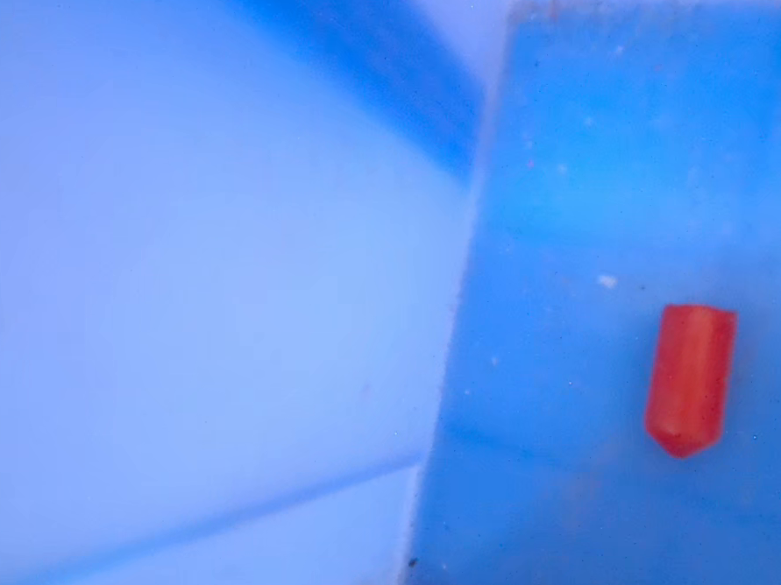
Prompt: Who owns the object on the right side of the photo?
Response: The photo can't show who owns it, so I can't tell.

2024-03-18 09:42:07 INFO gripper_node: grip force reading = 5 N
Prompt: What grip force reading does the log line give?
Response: 5 N

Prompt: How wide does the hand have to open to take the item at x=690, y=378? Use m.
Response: 0.011

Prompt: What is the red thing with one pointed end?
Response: A small piece, possibly a plastic cap

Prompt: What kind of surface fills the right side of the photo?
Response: A flat, blue, speckled surface

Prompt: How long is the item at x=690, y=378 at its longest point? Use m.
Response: 0.022

